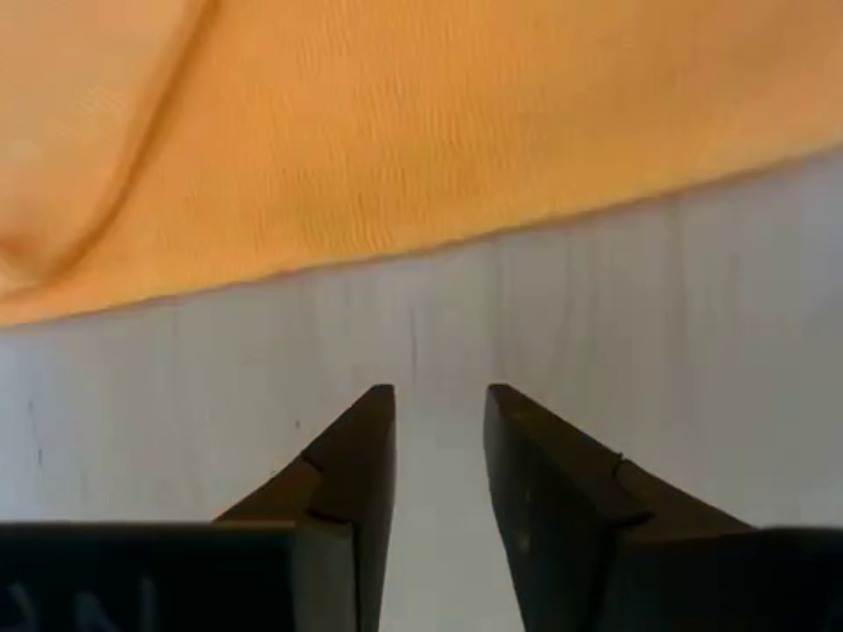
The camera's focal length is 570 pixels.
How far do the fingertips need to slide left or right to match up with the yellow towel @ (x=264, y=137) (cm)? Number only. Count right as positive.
-4.2
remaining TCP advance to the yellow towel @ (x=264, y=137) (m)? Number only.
0.062
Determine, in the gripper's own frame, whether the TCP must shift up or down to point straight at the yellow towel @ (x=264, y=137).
up
